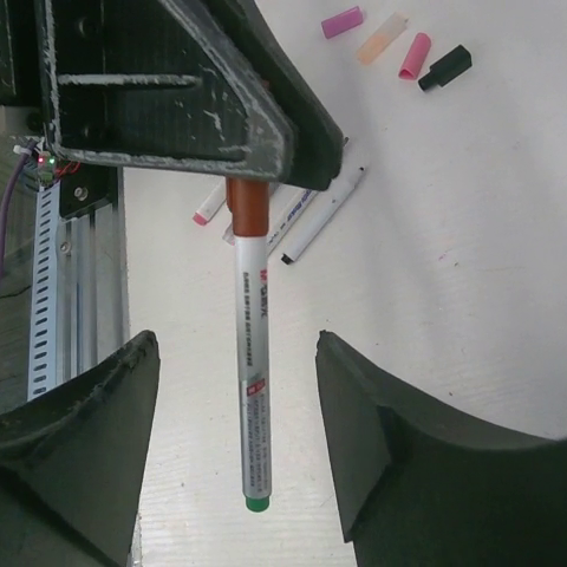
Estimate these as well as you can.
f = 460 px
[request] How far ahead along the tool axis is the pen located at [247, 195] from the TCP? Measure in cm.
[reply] around 1.6 centimeters
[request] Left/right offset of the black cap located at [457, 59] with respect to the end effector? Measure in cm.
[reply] right by 14.2 centimeters
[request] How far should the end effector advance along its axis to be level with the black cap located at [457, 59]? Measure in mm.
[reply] around 224 millimeters
